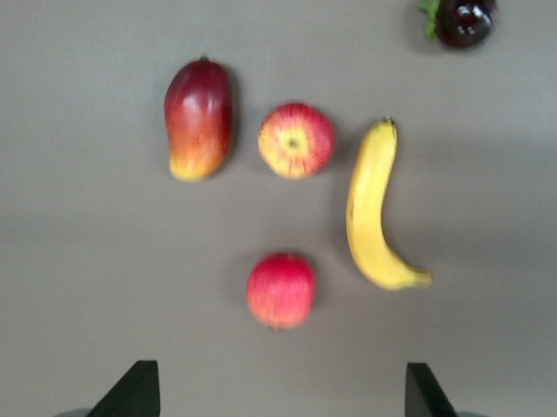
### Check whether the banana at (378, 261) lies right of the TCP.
Yes.

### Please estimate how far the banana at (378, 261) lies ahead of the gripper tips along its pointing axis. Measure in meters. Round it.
Approx. 0.29 meters.

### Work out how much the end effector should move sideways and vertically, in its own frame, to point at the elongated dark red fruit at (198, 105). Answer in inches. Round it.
4 inches left, then 6 inches up.

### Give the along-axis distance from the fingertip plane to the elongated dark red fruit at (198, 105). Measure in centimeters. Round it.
Approx. 25 centimeters.

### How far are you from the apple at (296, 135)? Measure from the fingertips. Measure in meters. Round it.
Approx. 0.27 meters.

